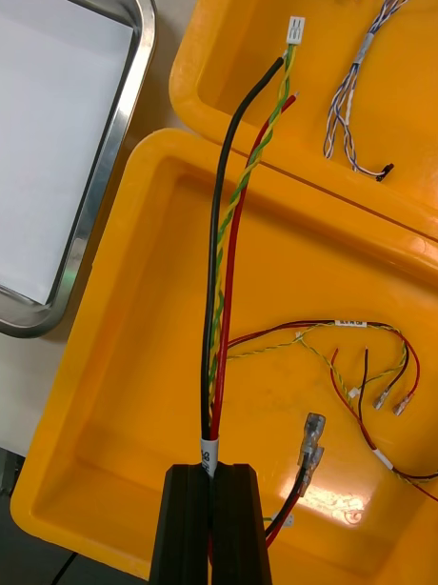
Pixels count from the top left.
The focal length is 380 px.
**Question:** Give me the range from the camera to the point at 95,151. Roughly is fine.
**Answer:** 27 cm.

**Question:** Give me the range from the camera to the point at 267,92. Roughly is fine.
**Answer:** 26 cm.

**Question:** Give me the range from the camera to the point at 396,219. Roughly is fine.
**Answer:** 21 cm.

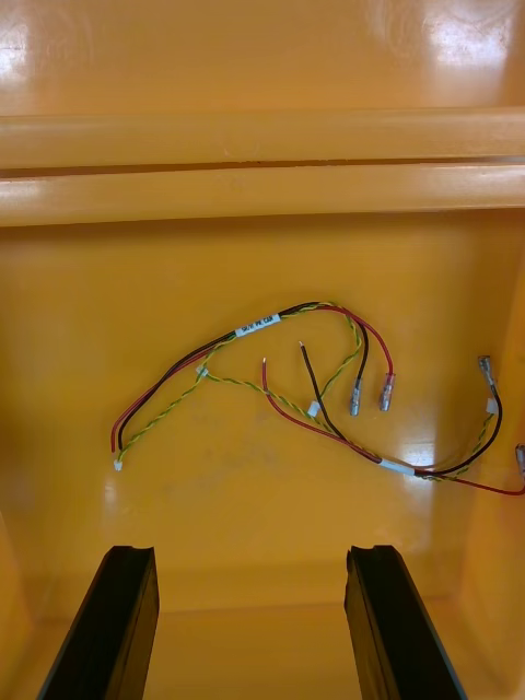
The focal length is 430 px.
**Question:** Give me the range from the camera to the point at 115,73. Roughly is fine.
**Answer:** 18 cm.

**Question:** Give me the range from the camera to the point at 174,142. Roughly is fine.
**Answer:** 14 cm.

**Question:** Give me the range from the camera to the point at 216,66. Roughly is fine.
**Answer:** 18 cm.

